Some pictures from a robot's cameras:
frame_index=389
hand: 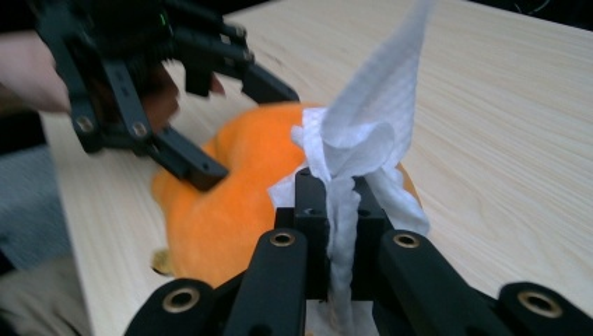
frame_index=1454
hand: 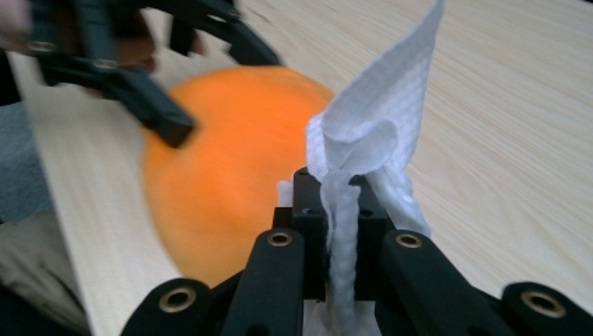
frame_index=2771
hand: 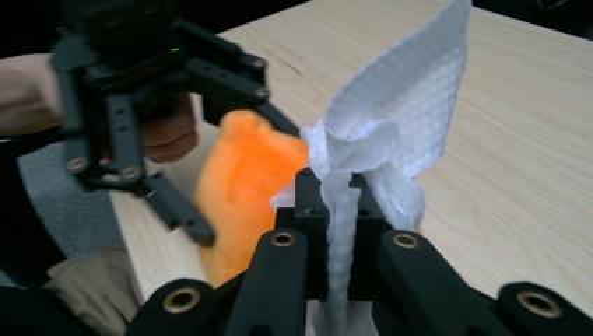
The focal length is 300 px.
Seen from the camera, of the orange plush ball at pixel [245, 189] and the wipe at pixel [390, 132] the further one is the orange plush ball.
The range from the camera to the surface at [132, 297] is 31.2 cm.
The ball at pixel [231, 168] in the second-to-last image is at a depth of 11.4 cm.
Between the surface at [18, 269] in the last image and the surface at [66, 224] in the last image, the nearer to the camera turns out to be the surface at [18, 269] in the last image.
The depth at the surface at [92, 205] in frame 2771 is 111.7 cm.
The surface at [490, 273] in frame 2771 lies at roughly 21.4 cm from the camera.
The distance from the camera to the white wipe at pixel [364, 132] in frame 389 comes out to 9.8 cm.
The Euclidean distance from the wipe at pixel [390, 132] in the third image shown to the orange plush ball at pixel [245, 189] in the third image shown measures 6.5 cm.
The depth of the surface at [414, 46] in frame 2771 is 9.1 cm.
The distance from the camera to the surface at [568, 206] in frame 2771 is 24.3 cm.
